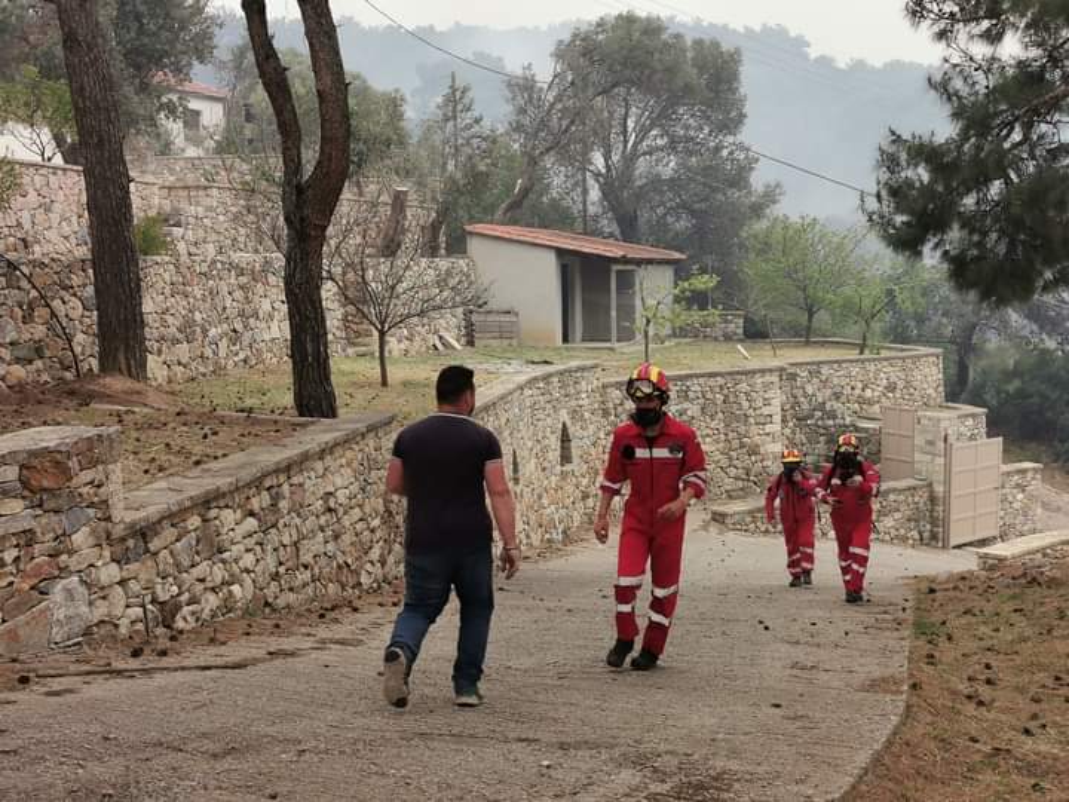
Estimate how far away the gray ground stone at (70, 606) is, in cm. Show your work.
Edges: (68, 577), (71, 641)
Actual size ≈ 35.3 cm
Apparent size = √((71 − 68)² + (641 − 577)²) = 64 px
Focal length ≈ 1360 px
Depth = focal length × actual size ÷ apparent size = 1360 × 35.3 ÷ 64 = 750.1 cm
